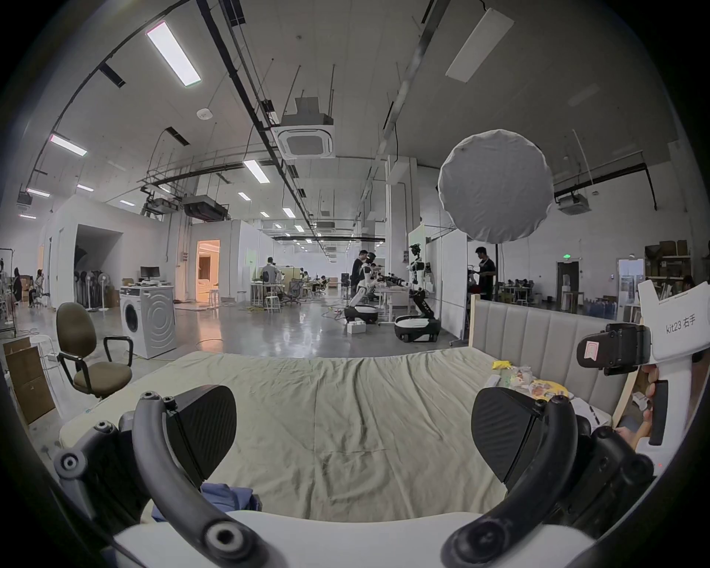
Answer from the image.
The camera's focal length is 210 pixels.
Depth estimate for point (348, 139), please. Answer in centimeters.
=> 532.7
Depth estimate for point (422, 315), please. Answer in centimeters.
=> 328.5
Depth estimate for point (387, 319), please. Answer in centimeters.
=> 456.5
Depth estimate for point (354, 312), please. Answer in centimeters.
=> 426.0
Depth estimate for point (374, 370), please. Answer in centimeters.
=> 106.0
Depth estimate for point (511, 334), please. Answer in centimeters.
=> 96.4
